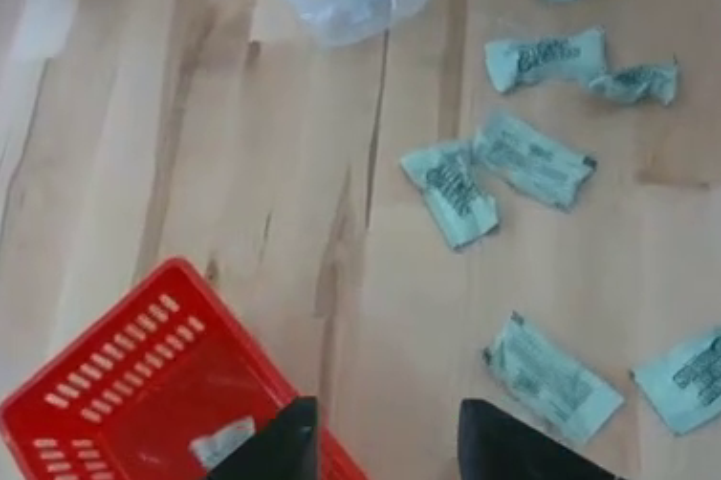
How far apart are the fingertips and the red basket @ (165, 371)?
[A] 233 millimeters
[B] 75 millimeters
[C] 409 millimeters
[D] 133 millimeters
[A] 233 millimeters
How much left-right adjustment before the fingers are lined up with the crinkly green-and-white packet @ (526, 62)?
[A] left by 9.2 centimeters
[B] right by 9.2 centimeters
[B] right by 9.2 centimeters
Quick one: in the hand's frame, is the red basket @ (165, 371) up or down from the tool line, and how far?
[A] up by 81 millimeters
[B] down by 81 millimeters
[B] down by 81 millimeters
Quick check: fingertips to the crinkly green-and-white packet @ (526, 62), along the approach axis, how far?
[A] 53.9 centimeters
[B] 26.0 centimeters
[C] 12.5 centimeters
[B] 26.0 centimeters
